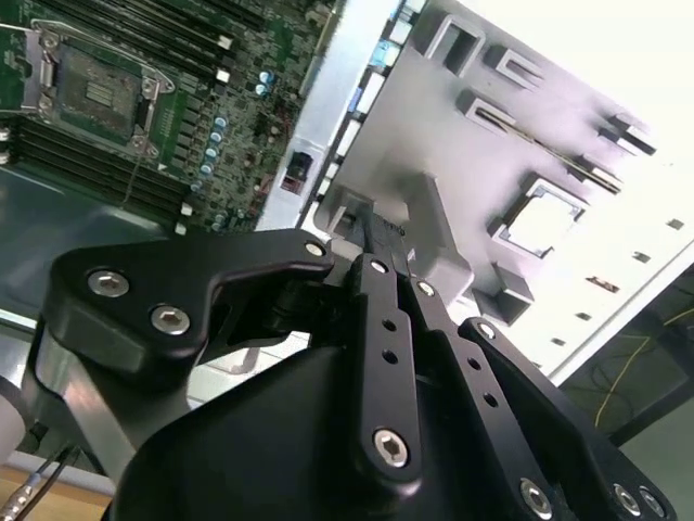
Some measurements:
- What's the additional depth of the point at x=465, y=219 compared with the point at x=69, y=256?
(1) 30.7 centimetres
(2) 7.4 centimetres
(3) 19.1 centimetres
(4) 11.9 centimetres
- (1) 30.7 centimetres
- How far is the point at x=349, y=378 from me, looking through this camera?
(1) 7.9 centimetres
(2) 23.3 centimetres
(3) 11.3 centimetres
(4) 16.2 centimetres
- (1) 7.9 centimetres
- The point at x=561, y=191 — depth?
(1) 18.4 centimetres
(2) 9.6 centimetres
(3) 35.3 centimetres
- (3) 35.3 centimetres
- What depth would a depth sensor at the camera report for the point at x=64, y=138?
(1) 20.7 centimetres
(2) 34.0 centimetres
(3) 7.6 centimetres
(4) 12.6 centimetres
- (2) 34.0 centimetres
- What distance separates the point at x=85, y=361 from the camera?
(1) 13.9 centimetres
(2) 53.7 centimetres
(3) 7.0 centimetres
(4) 27.3 centimetres
- (3) 7.0 centimetres
- In this picture, how far from the camera is the point at x=170, y=371?
(1) 1.7 centimetres
(2) 0.8 centimetres
(3) 6.9 centimetres
(4) 3.4 centimetres
- (3) 6.9 centimetres
